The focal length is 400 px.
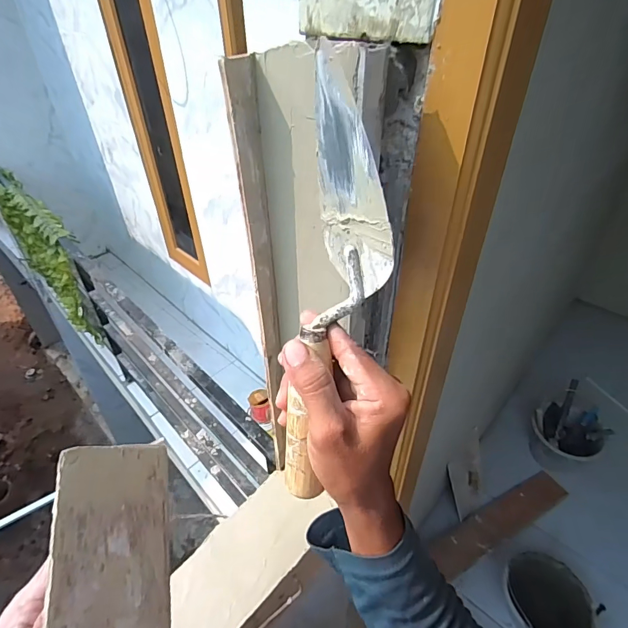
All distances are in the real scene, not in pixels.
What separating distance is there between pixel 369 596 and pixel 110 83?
88.22 inches

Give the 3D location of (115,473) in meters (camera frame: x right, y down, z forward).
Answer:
(-0.148, 0.119, 0.301)

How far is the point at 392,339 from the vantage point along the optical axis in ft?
1.441

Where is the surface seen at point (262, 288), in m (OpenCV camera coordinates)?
(-0.053, -0.027, 0.420)

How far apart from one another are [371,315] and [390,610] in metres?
0.261

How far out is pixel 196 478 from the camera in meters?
1.830

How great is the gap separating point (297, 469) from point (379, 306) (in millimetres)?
193

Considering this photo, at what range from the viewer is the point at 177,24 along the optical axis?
4.504ft

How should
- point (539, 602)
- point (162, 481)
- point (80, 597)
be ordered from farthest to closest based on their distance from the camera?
point (539, 602)
point (162, 481)
point (80, 597)

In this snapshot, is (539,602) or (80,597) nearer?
(80,597)

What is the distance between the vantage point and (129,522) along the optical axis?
0.295 meters

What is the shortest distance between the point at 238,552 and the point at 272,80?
1.838ft

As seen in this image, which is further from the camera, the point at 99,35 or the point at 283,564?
the point at 99,35

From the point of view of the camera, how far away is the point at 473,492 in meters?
1.478

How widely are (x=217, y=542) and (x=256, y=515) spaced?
61 mm

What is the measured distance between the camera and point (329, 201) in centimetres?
29.8

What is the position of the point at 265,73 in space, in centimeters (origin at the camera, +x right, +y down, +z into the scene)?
(-3.7, -18.6, 31.2)

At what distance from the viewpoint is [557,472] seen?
5.347ft

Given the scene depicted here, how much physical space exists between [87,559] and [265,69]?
1.218ft

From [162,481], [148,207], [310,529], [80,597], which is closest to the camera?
[80,597]

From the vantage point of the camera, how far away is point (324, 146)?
27.8cm

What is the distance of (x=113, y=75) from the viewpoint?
1.820m

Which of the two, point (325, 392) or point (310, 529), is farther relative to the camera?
point (310, 529)
